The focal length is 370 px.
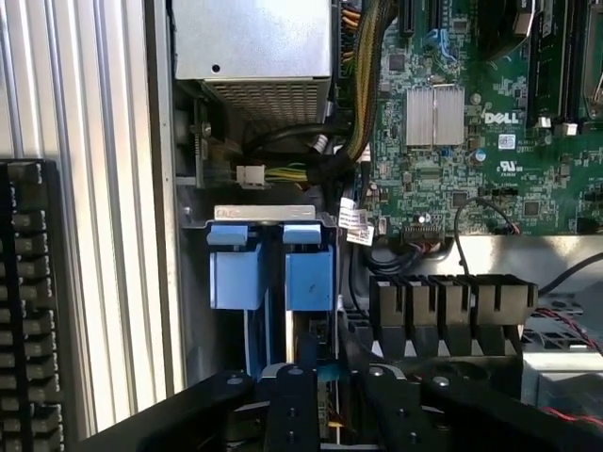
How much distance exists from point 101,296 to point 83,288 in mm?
17

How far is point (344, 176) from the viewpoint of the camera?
24.9 cm

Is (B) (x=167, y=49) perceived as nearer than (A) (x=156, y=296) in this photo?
Yes

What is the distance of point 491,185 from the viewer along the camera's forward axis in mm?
295

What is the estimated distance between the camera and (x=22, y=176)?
29.5 cm

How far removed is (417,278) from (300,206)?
0.12 m

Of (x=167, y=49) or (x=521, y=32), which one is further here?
(x=521, y=32)

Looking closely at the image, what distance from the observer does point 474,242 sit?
0.31 metres

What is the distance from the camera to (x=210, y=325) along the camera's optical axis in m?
0.20

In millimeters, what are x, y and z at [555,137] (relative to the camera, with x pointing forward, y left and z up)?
(289, -201, 74)

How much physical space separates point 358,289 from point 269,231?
15.3cm

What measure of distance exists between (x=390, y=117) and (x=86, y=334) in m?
0.33

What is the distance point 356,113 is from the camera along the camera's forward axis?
218mm

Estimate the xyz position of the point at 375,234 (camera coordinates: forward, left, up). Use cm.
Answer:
(30.1, -6.0, -0.3)

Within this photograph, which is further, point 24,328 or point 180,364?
point 24,328

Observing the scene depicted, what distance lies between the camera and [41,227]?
0.990 ft

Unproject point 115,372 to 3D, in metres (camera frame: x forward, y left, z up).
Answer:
(0.347, 0.175, -0.134)

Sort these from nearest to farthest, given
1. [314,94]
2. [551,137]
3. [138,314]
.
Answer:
[314,94]
[551,137]
[138,314]

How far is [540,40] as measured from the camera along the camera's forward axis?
273mm

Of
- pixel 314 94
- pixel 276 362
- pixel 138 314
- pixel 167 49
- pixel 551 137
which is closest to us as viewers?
pixel 167 49

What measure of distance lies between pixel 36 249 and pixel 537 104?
411mm

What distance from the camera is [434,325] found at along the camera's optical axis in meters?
0.23

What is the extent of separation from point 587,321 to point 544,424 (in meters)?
0.24
